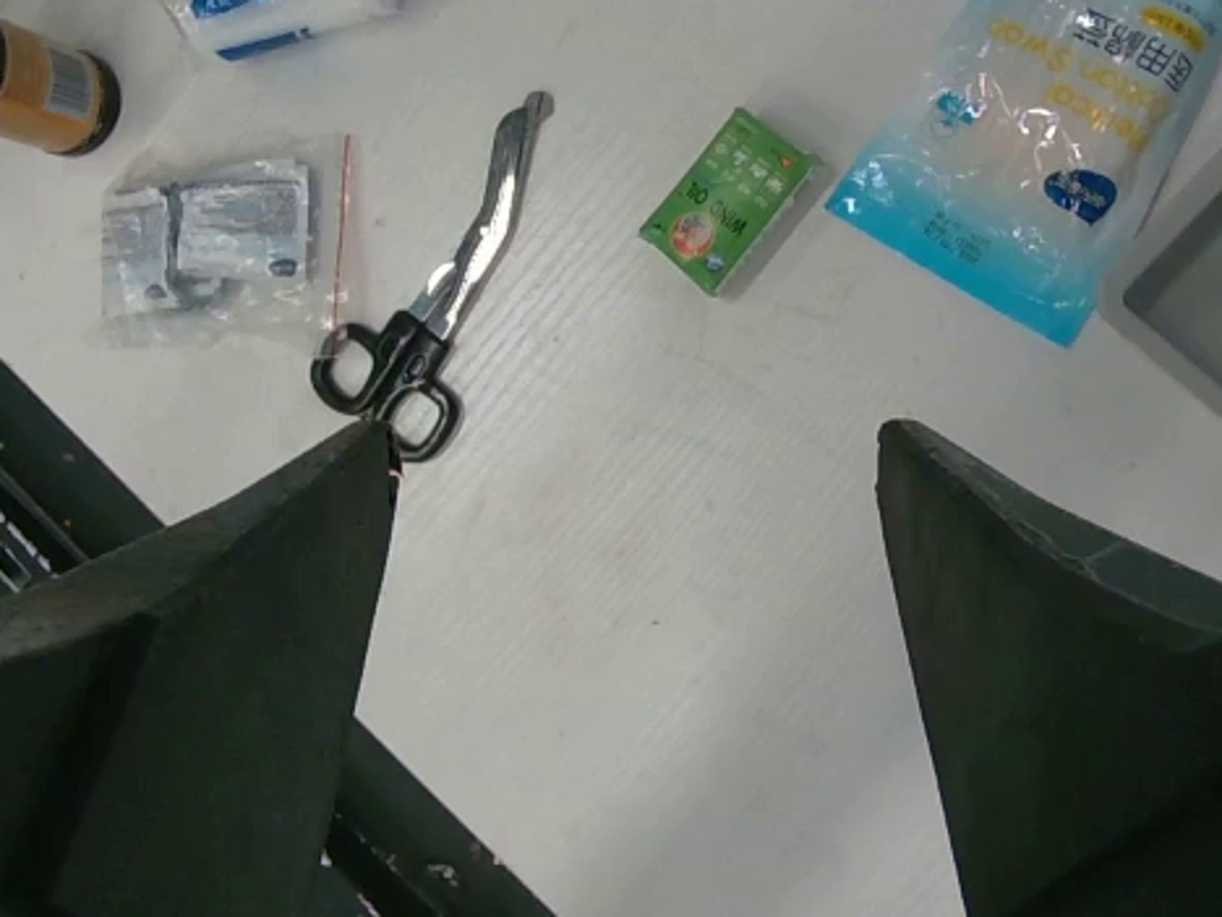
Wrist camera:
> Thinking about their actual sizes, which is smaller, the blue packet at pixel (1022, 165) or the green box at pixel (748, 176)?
the green box
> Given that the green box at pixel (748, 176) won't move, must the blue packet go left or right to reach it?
left
